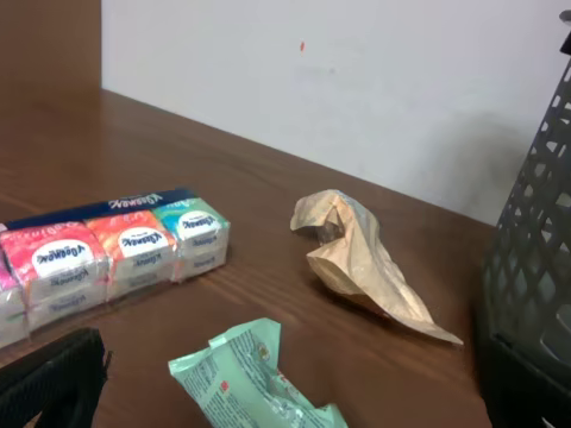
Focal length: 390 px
(1) Toward the beige packet at (351, 262): does the light green packet at (230, 376) go closer to the camera or farther from the camera?
Solution: farther
(2) Which side of the image would the beige packet at (351, 262) move toward on its way to the light green packet at (230, 376), the left or the right?
Solution: left
(3) Up or down in the image: which way must the beige packet at (351, 262) move to reach the light green packet at (230, 376)?
Solution: down
